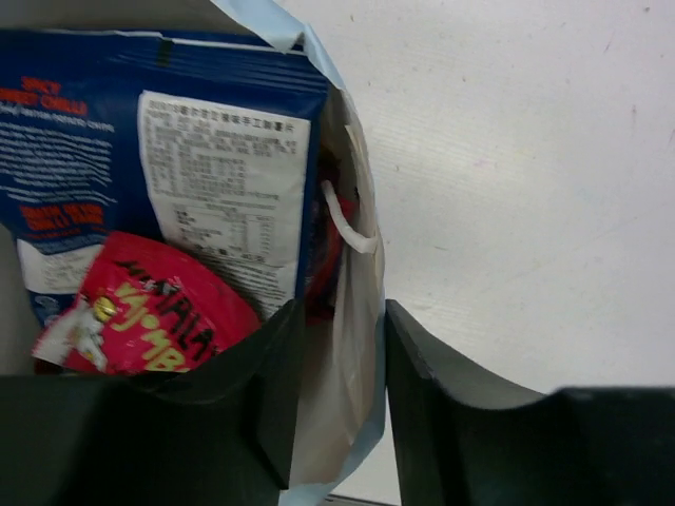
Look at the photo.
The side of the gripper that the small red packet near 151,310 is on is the left.
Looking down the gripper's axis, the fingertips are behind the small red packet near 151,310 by 11 millimetres.
